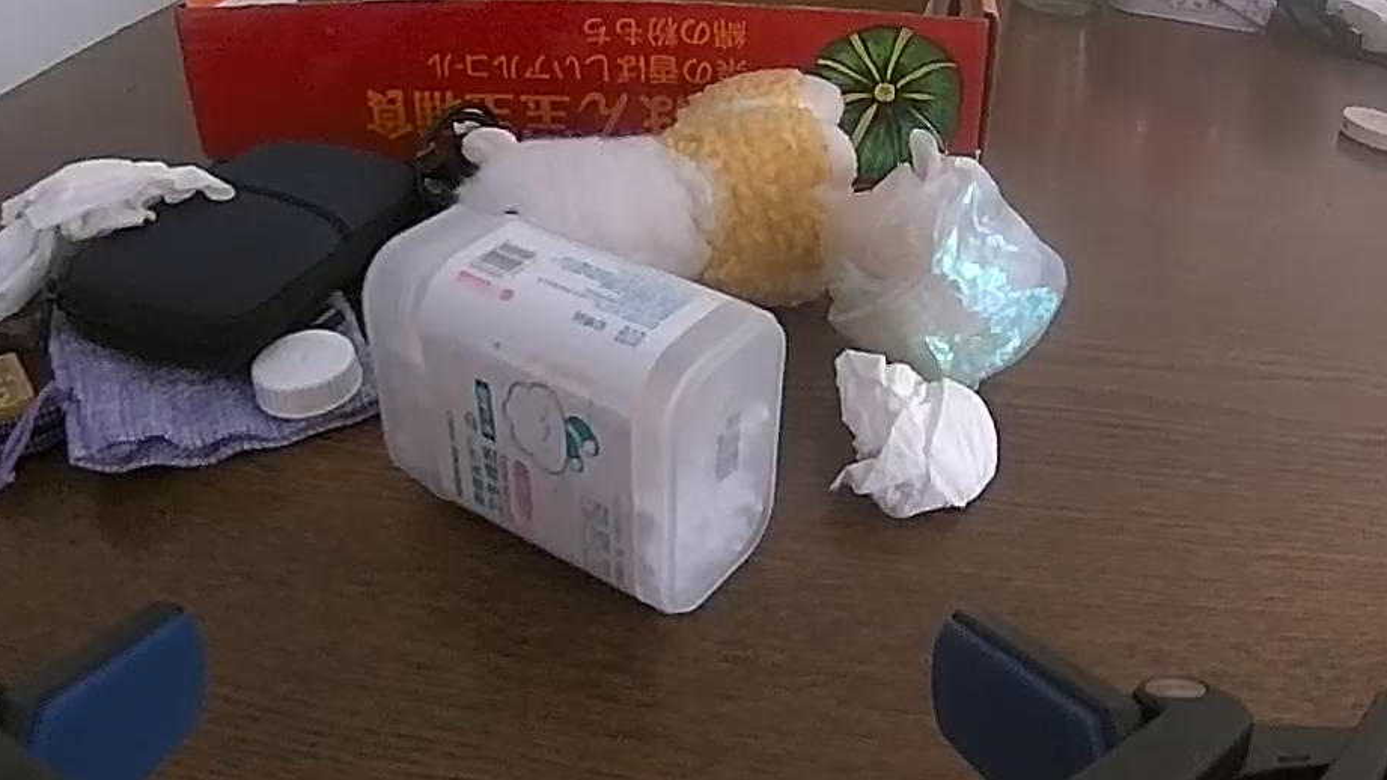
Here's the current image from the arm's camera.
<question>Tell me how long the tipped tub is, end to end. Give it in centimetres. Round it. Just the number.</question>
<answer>9</answer>
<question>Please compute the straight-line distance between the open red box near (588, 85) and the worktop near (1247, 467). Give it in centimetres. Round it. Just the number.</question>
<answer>26</answer>
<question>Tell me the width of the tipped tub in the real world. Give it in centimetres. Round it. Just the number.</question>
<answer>6</answer>
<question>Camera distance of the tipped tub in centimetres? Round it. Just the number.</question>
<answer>21</answer>
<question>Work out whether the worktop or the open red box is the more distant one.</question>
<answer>open red box</answer>
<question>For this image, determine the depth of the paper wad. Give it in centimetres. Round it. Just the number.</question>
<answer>25</answer>
